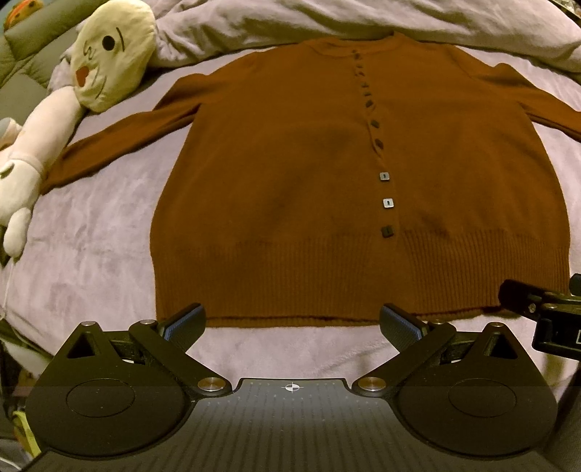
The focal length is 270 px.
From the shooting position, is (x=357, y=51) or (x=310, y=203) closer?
(x=310, y=203)

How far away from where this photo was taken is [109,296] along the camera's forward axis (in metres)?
0.259

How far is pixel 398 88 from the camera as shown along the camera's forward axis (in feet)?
1.024

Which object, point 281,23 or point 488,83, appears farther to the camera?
point 281,23

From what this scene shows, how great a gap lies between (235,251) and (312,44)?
1.412 ft

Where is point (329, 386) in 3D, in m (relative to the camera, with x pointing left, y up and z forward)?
(-0.010, -0.037, 0.061)

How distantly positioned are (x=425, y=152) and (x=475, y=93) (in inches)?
7.48

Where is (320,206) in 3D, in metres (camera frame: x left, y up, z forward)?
(-0.027, 0.031, 0.246)

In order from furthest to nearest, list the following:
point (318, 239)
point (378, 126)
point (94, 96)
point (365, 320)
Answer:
1. point (94, 96)
2. point (378, 126)
3. point (318, 239)
4. point (365, 320)

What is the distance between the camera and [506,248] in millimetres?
187

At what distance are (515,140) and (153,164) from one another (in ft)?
1.608

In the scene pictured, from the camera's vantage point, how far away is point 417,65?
344 mm

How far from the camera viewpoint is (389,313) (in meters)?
0.121

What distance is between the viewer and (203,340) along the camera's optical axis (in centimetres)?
22.0

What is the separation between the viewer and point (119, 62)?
1.375ft

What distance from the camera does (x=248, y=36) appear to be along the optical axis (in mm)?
461

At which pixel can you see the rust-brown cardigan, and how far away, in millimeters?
(290, 189), 261 millimeters

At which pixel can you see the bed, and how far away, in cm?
(108, 232), 29.5 cm

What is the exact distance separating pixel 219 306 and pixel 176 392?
176mm
